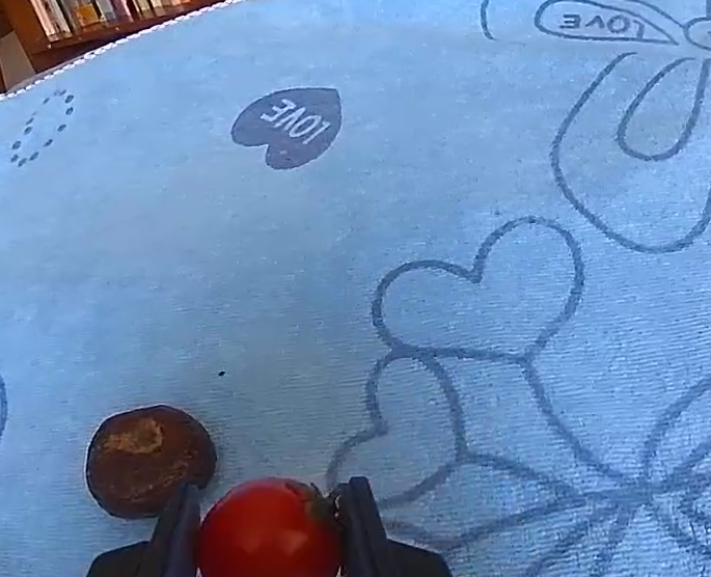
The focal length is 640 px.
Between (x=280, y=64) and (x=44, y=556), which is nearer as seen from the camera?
(x=44, y=556)

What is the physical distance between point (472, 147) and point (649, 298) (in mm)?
113

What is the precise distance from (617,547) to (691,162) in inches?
6.44

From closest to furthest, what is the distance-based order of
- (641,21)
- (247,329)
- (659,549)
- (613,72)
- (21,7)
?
(659,549)
(247,329)
(613,72)
(641,21)
(21,7)

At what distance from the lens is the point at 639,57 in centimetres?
29.4

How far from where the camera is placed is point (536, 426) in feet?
0.576

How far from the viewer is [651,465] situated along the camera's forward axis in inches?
6.24

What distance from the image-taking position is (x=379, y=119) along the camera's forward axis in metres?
0.315

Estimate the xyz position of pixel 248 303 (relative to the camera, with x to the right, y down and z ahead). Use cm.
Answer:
(-4.0, 0.6, 24.0)

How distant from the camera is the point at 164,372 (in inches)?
8.87

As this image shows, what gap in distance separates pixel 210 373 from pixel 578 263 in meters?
0.135

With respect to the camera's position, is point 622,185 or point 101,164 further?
point 101,164

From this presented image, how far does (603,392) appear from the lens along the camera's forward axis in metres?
0.178

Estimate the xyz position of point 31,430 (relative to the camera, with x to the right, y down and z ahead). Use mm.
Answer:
(-124, 54, 219)

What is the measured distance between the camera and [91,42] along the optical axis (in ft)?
5.520

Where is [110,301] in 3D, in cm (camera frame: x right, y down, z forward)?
(-10.5, 0.5, 26.1)

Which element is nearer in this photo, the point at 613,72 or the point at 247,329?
the point at 247,329

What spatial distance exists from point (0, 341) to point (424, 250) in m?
0.192

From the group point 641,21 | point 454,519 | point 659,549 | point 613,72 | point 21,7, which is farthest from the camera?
point 21,7

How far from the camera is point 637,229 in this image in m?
0.219

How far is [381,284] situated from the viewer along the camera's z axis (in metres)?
0.230

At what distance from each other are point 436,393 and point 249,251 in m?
0.108
